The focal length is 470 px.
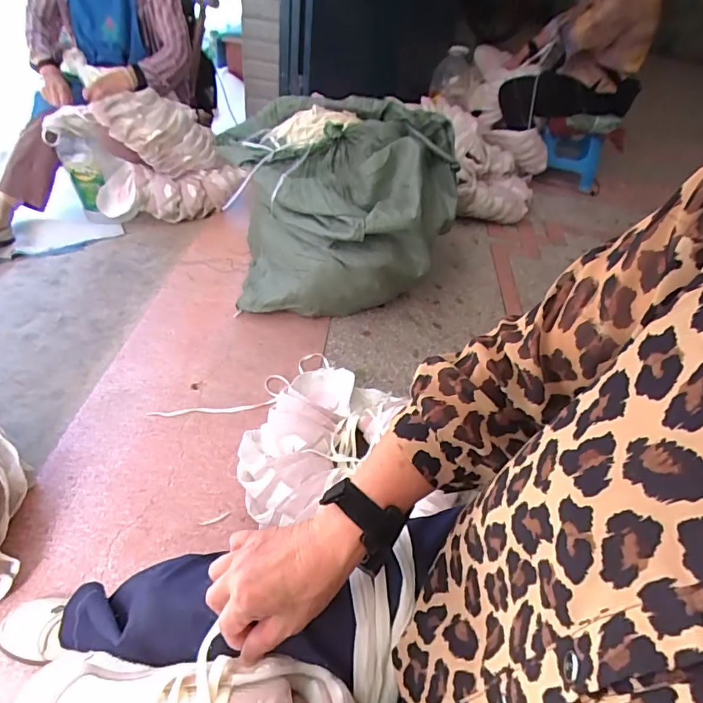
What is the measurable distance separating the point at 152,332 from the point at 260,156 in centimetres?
55.6

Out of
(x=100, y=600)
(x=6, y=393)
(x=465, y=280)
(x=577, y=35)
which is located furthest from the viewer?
(x=577, y=35)

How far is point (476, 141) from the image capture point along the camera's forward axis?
199.7 cm

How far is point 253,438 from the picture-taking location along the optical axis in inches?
39.45

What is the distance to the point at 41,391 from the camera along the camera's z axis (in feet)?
3.618

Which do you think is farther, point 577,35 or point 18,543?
point 577,35

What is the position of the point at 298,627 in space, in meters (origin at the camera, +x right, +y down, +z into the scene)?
(-0.039, 0.201, 0.344)

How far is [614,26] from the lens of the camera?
6.138 ft

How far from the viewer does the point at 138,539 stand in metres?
0.862

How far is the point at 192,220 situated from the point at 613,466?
175.3 centimetres

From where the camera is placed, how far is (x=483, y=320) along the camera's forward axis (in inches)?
60.20

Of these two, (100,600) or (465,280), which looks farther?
(465,280)

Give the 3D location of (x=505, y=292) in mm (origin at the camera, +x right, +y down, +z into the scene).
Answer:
(554, -212, 1698)

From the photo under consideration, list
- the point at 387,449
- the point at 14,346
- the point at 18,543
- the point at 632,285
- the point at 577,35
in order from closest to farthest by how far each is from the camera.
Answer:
the point at 632,285, the point at 387,449, the point at 18,543, the point at 14,346, the point at 577,35

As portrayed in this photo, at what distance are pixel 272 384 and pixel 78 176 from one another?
1015 mm

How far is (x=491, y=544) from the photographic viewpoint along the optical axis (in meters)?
0.289

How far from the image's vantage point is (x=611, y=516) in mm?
197

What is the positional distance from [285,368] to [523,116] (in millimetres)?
1857

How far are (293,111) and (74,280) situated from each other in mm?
825

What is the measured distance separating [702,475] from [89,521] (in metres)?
0.972

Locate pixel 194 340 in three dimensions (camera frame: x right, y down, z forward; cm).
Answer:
(-42.7, -3.0, 128.1)

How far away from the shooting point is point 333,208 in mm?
1170
